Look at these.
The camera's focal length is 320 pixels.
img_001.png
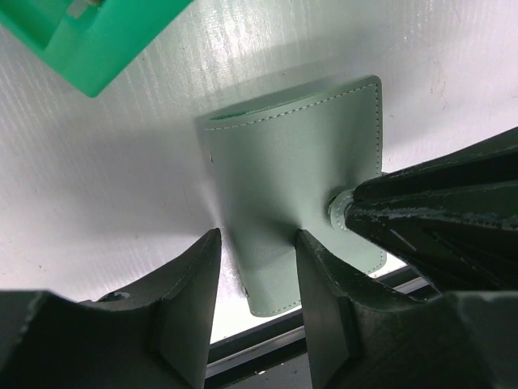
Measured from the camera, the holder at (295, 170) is 142 mm away.
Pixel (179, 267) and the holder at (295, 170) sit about 69 mm from each other.
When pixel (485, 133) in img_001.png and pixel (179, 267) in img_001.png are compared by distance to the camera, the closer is pixel (179, 267) in img_001.png.
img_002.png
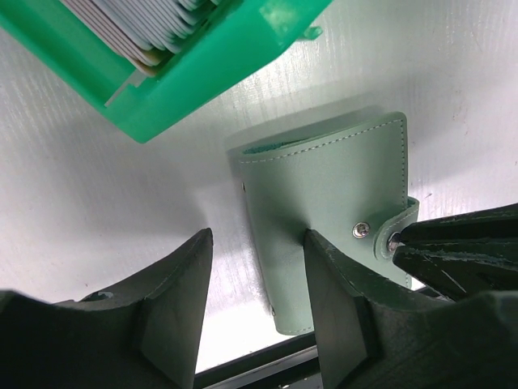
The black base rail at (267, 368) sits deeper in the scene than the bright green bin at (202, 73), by 144 mm.
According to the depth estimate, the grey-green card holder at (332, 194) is 143 mm from the camera.
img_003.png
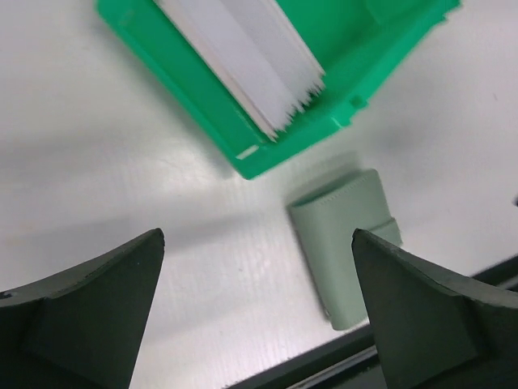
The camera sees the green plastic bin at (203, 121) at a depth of 173 mm.
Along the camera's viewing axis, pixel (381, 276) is 115 mm out.
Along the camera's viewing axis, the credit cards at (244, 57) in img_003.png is 152 mm out.
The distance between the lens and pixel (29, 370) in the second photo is 38 mm.
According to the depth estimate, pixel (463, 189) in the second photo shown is 183 mm from the camera.
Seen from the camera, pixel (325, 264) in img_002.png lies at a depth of 101 mm.
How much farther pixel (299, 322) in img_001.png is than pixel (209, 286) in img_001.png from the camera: 92 mm.
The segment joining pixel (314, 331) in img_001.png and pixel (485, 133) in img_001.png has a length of 160 mm.
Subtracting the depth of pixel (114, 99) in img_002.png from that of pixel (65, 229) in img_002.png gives 50 mm.
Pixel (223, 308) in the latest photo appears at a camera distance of 223 mm.
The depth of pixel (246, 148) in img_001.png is 132 mm.
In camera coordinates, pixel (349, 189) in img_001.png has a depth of 155 mm.
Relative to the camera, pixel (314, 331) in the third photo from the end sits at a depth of 101 mm.
